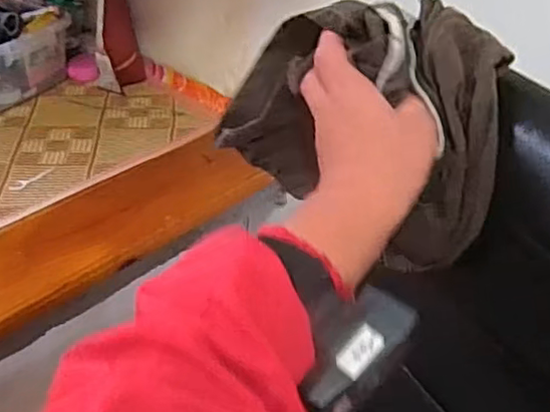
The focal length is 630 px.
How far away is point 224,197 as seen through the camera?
789mm

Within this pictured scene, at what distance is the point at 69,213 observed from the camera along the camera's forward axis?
2.408ft

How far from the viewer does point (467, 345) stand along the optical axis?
0.462 m

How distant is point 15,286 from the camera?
2.021 ft

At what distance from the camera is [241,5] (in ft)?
2.894

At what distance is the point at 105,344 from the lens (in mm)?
274

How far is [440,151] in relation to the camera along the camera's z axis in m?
0.399

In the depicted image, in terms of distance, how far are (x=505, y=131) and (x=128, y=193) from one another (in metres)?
0.492

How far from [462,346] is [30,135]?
65.3 centimetres

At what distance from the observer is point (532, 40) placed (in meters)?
0.642

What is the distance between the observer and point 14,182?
0.769m

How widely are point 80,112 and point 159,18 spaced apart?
0.644 feet

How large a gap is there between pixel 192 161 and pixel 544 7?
427 mm

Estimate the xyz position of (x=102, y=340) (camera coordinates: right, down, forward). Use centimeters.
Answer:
(-8.0, 6.2, 27.7)

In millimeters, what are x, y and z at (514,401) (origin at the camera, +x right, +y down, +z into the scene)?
(163, 137, 441)

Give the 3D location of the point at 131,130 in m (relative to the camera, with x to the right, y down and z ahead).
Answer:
(-0.209, -0.105, 0.900)

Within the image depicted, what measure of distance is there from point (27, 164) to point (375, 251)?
1.935ft
